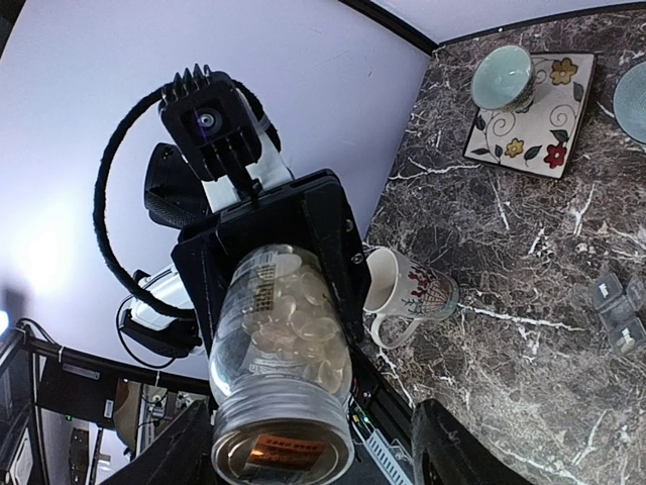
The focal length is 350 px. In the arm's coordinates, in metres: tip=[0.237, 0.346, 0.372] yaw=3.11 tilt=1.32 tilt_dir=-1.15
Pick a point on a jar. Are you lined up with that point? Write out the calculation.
Jar: at (279, 363)
Going straight down, the gripper lands at: (314, 418)
Offset right in the picture ≈ 0.005 m (measured parallel to the ground, though from here the point appears left of the landing spot)
Offset up in the picture ≈ 0.014 m
Picture right, in the arm's axes = (cos(yaw), sin(yaw)) = (cos(3.11), sin(3.11)) = (-1.000, 0.032)
Picture up, in the arm's axes = (-sin(yaw), cos(yaw)) = (-0.032, -1.000)
Move = offset right · picture right + offset up · picture up = 0.005 · (-1.000, 0.032) + 0.014 · (-0.032, -1.000) = (-0.005, -0.014) m
Goal = tip + move = (0.237, 0.346) + (-0.005, -0.014) = (0.232, 0.332) m
Distance to move = √((-0.005)² + (-0.014)²) = 0.015 m
Lined up (within 0.02 m)? 0.015 < 0.02, so yes
